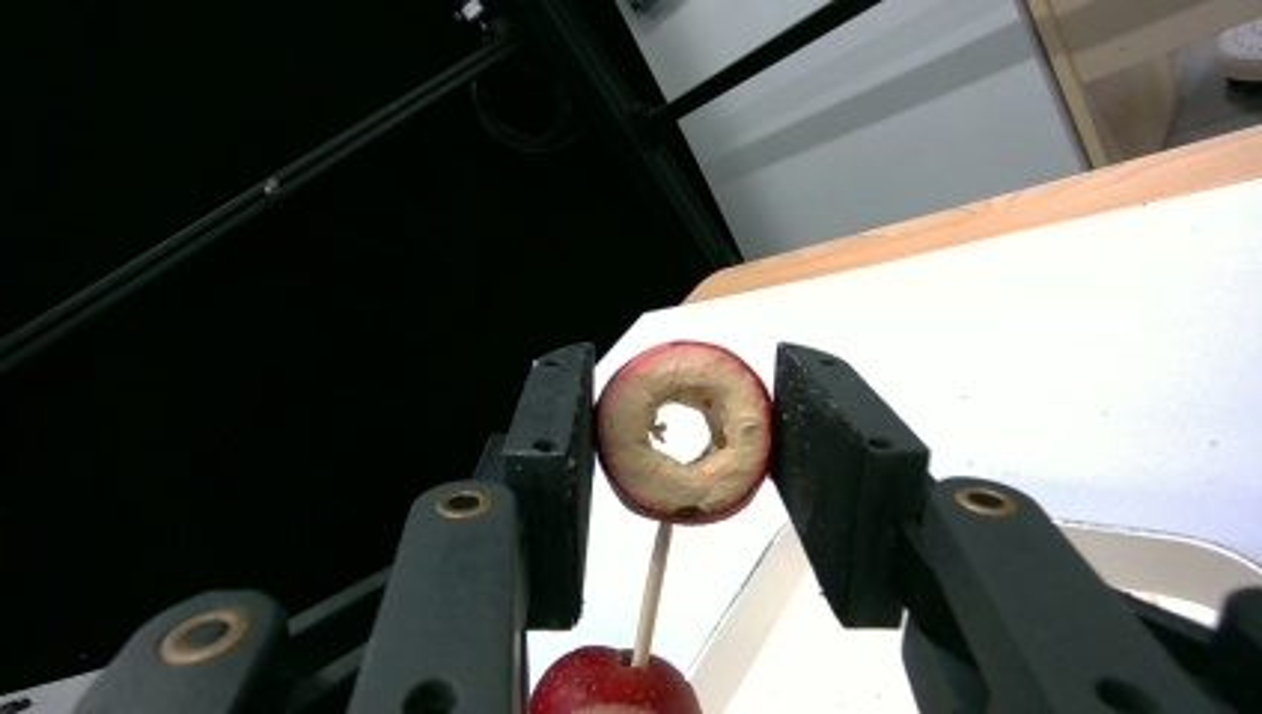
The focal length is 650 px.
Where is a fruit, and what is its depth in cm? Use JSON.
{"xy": [686, 373], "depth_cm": 8.3}
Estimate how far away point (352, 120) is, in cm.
109.2
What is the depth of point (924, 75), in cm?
133.8
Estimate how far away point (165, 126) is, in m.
0.941
